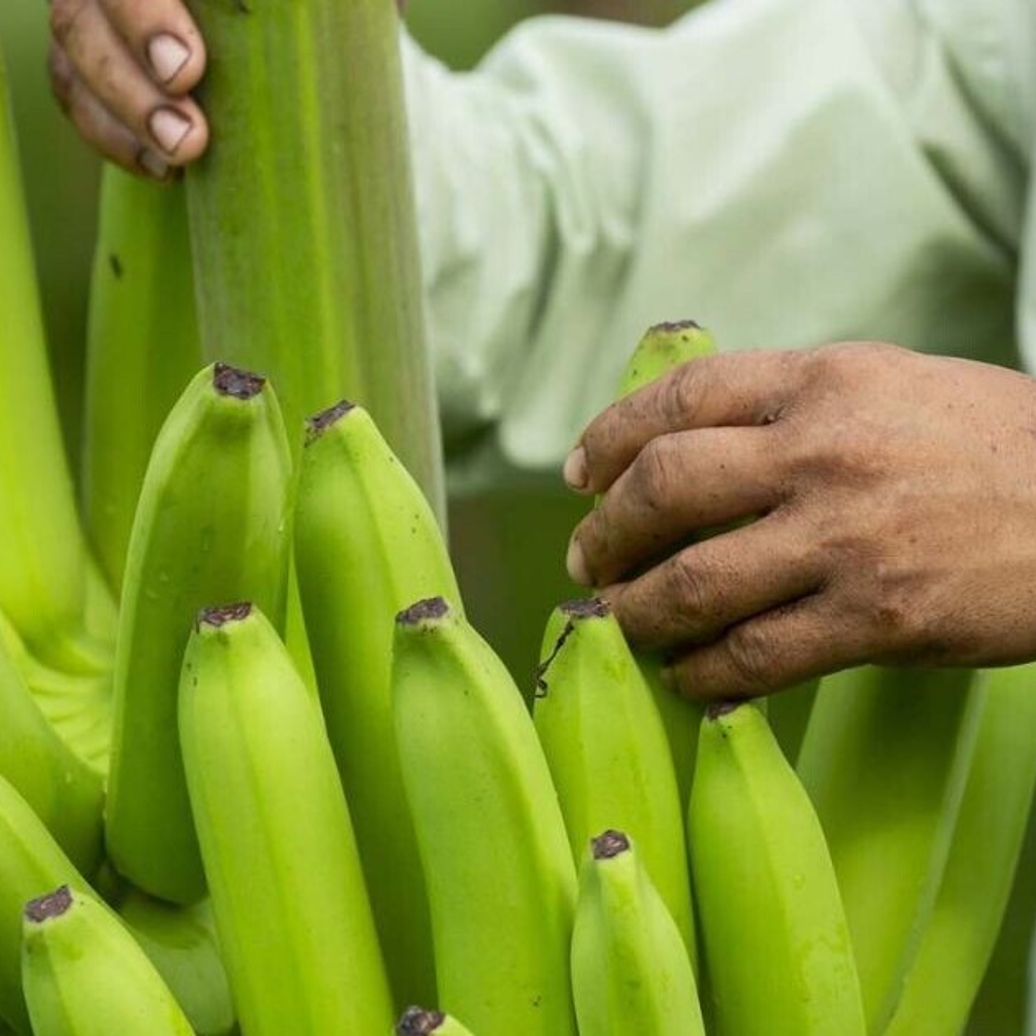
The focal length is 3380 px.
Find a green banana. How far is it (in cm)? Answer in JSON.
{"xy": [354, 661], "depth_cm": 82.7}
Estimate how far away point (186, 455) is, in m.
0.796
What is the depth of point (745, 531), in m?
0.874
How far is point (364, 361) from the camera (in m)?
0.864
